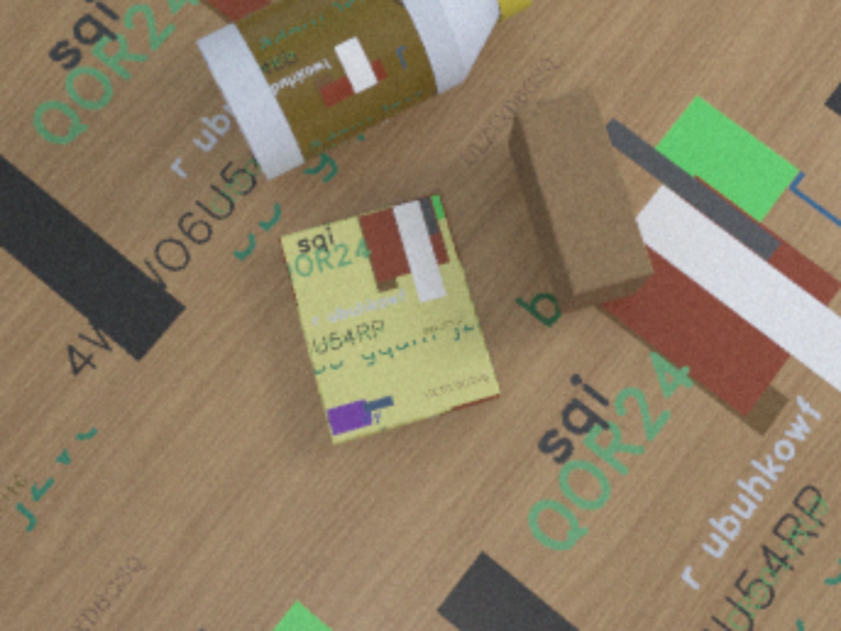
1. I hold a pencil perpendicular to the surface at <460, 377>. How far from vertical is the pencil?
0 degrees
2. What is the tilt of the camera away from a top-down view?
9 degrees
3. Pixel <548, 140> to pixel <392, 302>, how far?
3.3 inches
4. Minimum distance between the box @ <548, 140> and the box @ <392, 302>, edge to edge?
1.2 inches
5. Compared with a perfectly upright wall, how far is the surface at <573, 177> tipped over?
90 degrees
